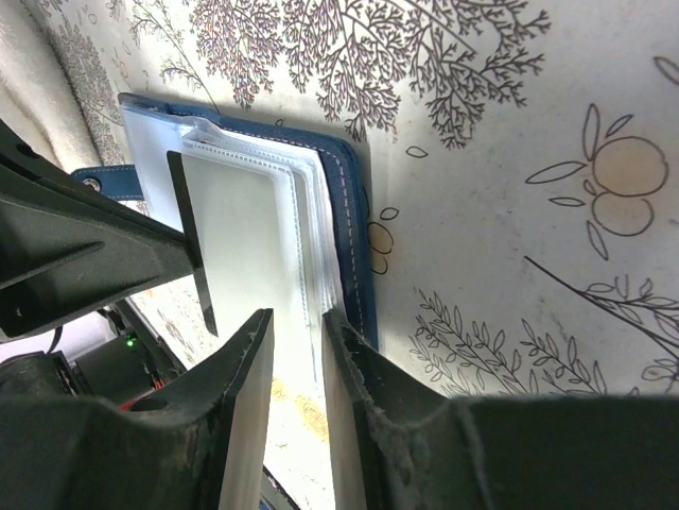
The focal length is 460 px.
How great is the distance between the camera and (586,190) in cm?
8.1

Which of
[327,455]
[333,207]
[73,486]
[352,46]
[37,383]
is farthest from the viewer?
[37,383]

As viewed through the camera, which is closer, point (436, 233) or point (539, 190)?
point (539, 190)

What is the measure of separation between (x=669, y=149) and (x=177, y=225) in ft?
0.588

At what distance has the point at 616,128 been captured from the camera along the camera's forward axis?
0.241 ft

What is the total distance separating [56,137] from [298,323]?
23.3cm

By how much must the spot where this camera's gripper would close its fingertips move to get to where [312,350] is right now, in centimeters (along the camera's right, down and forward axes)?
(0.4, 1.6, 2.4)

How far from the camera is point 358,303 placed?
0.136m

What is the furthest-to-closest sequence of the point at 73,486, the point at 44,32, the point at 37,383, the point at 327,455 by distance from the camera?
1. the point at 37,383
2. the point at 44,32
3. the point at 327,455
4. the point at 73,486

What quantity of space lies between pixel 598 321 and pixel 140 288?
0.156m

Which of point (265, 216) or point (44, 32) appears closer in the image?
point (265, 216)

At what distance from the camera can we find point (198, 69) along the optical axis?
157 mm

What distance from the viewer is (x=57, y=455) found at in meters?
0.029

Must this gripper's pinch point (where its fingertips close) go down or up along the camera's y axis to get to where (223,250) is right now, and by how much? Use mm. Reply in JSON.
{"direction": "up", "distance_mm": 22}

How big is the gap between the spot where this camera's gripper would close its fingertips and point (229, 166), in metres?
0.054

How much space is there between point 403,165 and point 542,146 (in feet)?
0.106

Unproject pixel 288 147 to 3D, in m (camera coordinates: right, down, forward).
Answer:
(-0.014, -0.030, 0.127)

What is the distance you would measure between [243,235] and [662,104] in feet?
0.408

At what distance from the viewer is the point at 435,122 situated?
0.096 m

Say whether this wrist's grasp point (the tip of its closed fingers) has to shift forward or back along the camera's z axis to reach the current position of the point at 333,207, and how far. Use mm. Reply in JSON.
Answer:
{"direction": "back", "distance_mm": 25}

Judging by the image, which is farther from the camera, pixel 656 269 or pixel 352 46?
pixel 352 46

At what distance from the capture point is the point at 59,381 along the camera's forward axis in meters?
0.373

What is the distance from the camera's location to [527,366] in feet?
0.345

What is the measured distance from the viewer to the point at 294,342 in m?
0.181

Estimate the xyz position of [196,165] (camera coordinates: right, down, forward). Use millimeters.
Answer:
(-51, -32, 160)

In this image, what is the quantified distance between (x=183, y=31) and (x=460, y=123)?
0.369ft

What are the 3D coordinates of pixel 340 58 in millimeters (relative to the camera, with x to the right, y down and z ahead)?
(0, -46, 108)
